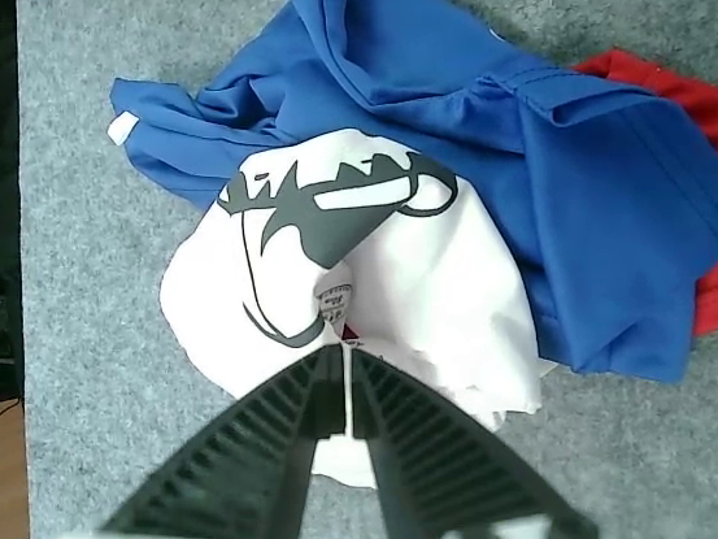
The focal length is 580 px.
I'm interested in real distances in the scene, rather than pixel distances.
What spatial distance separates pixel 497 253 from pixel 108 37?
0.957 ft

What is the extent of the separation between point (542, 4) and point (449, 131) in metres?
0.087

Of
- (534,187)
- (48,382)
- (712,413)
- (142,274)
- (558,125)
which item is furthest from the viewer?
(48,382)

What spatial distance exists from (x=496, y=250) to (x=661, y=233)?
58 millimetres

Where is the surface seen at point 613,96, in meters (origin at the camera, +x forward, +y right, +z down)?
(0.192, 0.085, -0.057)

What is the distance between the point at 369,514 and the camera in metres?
0.307

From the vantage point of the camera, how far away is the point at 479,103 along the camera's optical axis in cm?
22.3

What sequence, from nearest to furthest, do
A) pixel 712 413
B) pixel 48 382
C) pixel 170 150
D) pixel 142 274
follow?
pixel 712 413 → pixel 170 150 → pixel 142 274 → pixel 48 382

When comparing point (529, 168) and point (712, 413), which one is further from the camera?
point (712, 413)

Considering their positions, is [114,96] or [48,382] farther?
[48,382]

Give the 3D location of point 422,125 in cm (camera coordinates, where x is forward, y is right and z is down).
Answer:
(23.1, 2.5, -5.7)

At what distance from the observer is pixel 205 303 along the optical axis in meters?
0.254

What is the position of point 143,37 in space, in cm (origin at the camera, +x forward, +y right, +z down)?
(35.7, -13.0, -14.0)

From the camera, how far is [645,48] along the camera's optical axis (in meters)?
0.244

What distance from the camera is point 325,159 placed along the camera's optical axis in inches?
7.80

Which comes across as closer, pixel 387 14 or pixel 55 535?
pixel 387 14

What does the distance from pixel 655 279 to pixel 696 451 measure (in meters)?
0.085

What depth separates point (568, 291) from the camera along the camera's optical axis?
219mm

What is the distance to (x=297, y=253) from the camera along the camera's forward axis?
0.186 meters

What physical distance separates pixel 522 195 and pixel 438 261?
4.2cm

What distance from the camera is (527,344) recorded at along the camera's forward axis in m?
0.226

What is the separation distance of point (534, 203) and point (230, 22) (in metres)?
0.212

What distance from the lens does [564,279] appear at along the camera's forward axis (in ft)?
0.717
